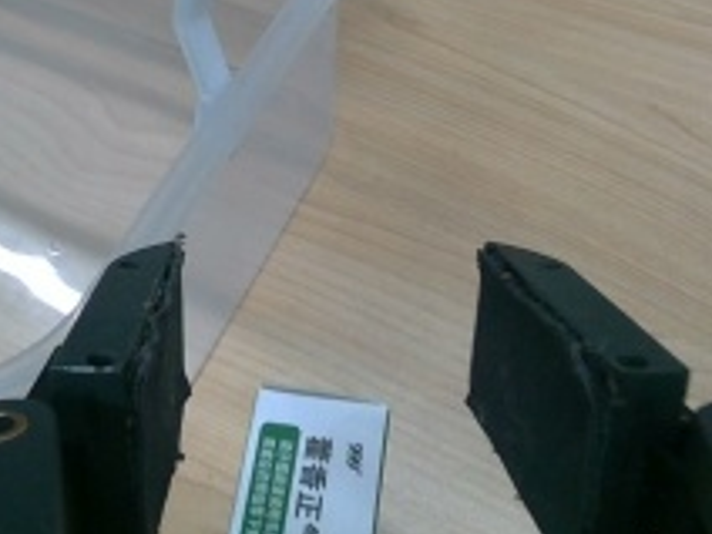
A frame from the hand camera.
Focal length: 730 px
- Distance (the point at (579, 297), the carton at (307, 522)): 7.6 cm
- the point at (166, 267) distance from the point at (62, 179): 21.6 cm
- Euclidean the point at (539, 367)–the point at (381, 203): 20.1 cm
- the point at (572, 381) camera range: 7.9 cm
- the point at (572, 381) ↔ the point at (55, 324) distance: 22.0 cm
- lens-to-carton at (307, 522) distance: 13.9 cm
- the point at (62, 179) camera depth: 28.4 cm
